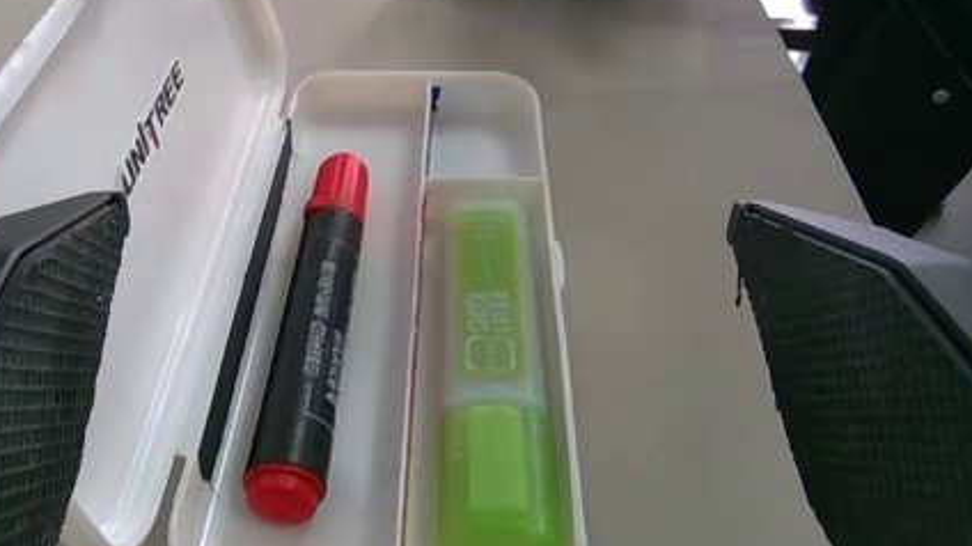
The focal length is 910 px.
Q1. If the green highlighter @ (496, 489) and the red marker @ (287, 471) traded places, would the red marker @ (287, 471) then be on the left or right of the green highlighter @ (496, 489) in the photo?
A1. right

Q2. Starting at the green highlighter @ (496, 489) and applying the offset to the red marker @ (287, 471) twice, on which side of the red marker @ (287, 471) do you land, left or right?
A2. left

